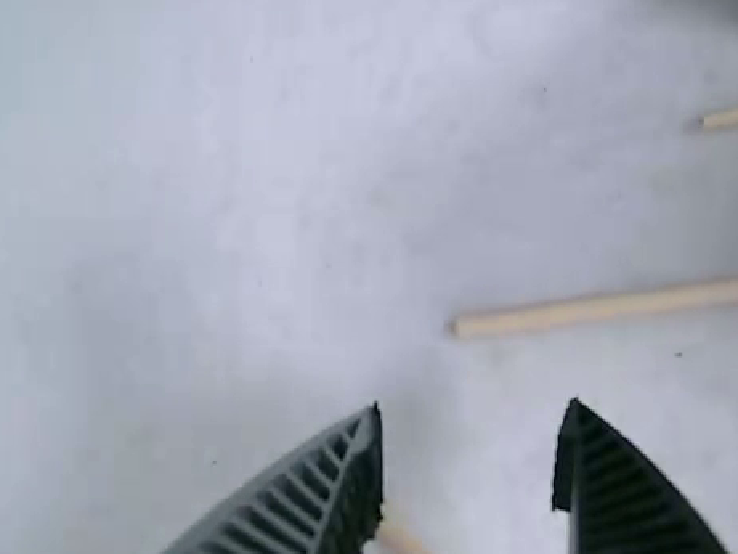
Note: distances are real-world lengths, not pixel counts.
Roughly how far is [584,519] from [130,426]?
123 millimetres

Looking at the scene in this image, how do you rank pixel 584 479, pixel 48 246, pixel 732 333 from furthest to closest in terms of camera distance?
1. pixel 48 246
2. pixel 732 333
3. pixel 584 479

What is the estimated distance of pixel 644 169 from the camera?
17.1 cm

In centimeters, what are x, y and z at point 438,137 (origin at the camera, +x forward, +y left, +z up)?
(18.5, -1.8, 3.6)

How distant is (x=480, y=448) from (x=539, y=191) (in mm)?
63

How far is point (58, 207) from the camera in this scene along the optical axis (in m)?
0.207

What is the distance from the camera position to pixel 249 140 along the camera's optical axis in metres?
0.198

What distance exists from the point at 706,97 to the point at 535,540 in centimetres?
11.1

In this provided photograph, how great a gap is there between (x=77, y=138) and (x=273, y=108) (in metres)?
0.058

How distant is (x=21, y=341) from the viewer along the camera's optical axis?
19.8 centimetres

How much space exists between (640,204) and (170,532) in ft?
0.443

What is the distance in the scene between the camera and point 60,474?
0.185 m

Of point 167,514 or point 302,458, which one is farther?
point 167,514

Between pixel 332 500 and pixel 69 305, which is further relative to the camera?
pixel 69 305

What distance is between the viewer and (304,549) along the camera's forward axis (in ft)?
0.322

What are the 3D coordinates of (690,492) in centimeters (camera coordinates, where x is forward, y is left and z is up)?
(15.1, -6.8, -4.5)

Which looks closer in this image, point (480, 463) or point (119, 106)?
point (480, 463)

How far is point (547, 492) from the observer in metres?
0.158

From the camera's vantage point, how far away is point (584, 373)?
16.2 centimetres

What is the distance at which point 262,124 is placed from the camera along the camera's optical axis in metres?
0.198

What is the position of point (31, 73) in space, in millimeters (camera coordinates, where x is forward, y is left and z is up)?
(222, 99, 60)

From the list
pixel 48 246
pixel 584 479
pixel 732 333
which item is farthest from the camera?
pixel 48 246

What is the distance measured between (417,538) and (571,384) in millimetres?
48
